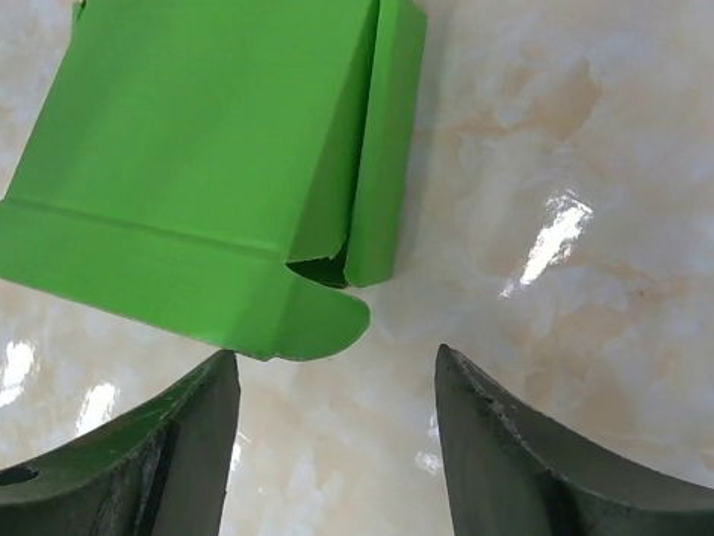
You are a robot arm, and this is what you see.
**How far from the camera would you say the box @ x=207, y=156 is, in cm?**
16.4 centimetres from the camera.

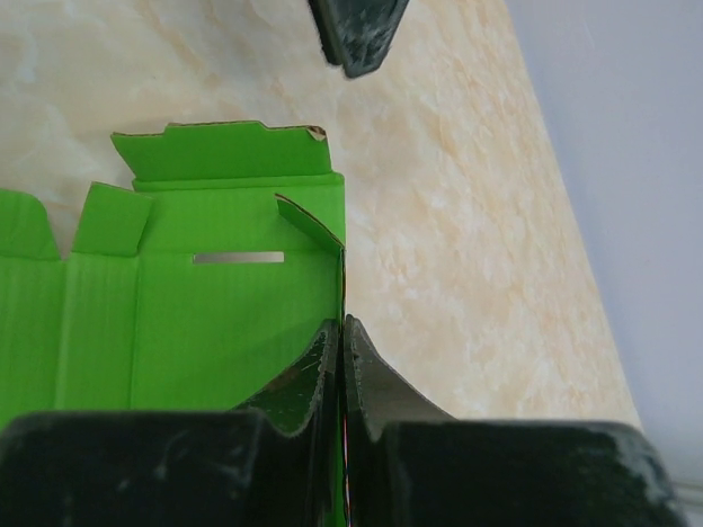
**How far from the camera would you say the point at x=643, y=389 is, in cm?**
61.1 centimetres from the camera.

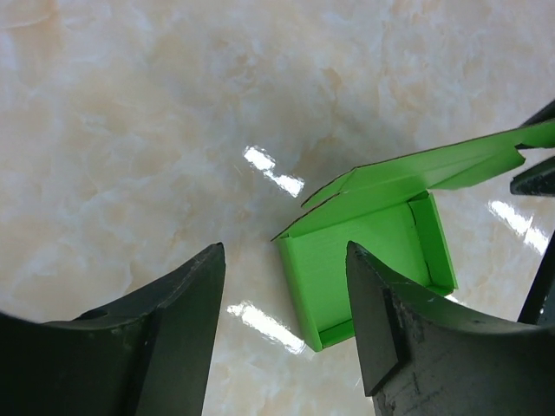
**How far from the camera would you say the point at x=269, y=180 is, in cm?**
25.3 centimetres from the camera.

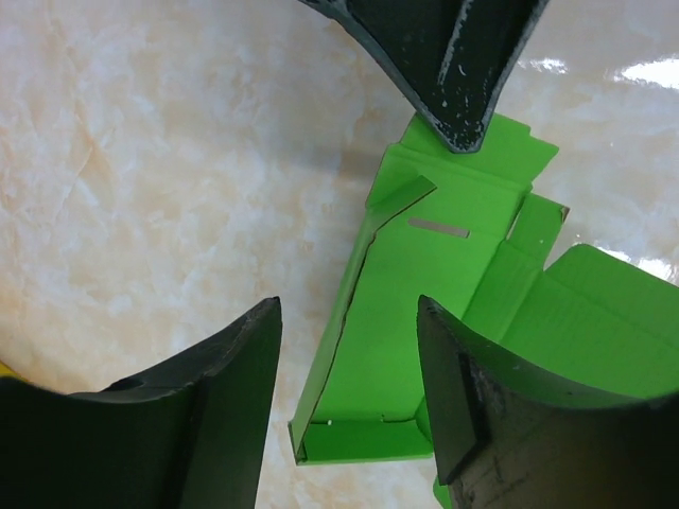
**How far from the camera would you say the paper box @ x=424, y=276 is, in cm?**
19.5 centimetres from the camera.

